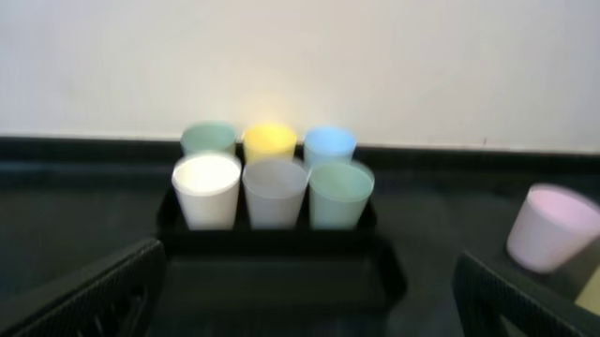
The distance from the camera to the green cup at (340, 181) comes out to 37.8 centimeters.
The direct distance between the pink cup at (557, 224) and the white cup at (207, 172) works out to 39.5 centimeters.
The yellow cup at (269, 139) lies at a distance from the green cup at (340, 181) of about 12.7 centimeters.
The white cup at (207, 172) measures 6.5 centimeters across.
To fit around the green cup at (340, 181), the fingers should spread 6.4 centimeters.
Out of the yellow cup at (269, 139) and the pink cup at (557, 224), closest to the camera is the pink cup.
